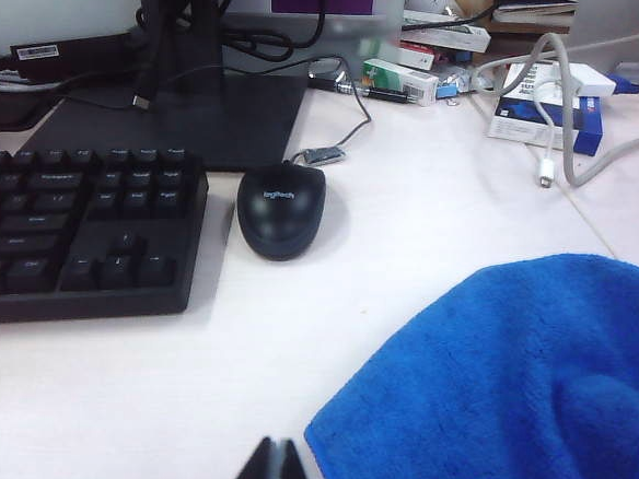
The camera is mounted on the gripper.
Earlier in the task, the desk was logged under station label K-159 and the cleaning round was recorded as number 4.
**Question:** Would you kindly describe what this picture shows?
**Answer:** It shows a pale desk with a black keyboard, a black Logitech mouse, a fuzzy blue cloth, and some cables and small boxes towards the back.

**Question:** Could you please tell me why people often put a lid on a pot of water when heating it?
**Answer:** A lid traps heat and steam, so the water comes to the boil faster.

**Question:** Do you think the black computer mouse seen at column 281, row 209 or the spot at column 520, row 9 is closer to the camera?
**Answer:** The black computer mouse seen at column 281, row 209

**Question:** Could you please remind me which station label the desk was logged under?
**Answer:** K-159

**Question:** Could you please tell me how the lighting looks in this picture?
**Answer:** The scene is brightly lit, with the pale desk surface looking almost washed out.

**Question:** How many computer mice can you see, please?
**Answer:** Just one

